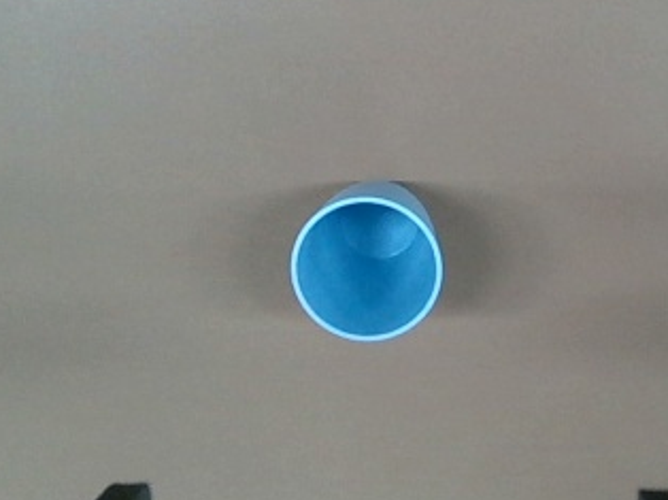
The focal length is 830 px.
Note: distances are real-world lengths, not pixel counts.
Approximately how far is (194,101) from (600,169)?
0.26 meters

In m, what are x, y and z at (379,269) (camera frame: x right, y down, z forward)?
(0.030, 0.012, 0.516)

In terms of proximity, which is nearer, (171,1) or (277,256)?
(171,1)

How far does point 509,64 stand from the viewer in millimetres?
493

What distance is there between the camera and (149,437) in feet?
1.98

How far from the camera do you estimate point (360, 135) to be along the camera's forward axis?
521 millimetres

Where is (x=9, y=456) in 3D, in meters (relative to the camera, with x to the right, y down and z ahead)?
(-0.225, 0.145, 0.625)

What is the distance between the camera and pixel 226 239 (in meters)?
0.55

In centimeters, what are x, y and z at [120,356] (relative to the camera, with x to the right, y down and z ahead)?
(-14.2, 7.1, 58.9)

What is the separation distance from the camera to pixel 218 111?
0.53 m

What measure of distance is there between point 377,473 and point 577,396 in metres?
0.15

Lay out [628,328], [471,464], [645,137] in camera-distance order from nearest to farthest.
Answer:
[645,137] < [628,328] < [471,464]

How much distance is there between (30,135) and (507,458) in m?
0.38

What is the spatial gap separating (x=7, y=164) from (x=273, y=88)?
181mm

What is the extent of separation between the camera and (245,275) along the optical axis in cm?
55.9

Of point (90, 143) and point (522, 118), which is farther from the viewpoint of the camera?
point (90, 143)

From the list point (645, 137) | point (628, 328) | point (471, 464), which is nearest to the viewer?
point (645, 137)

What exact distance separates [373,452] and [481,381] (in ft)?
0.30

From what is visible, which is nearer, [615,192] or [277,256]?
[615,192]

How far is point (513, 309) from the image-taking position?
53.9 cm

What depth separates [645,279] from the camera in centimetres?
51.9

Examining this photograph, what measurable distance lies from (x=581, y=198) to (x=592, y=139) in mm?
39

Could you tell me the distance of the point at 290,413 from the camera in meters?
0.58
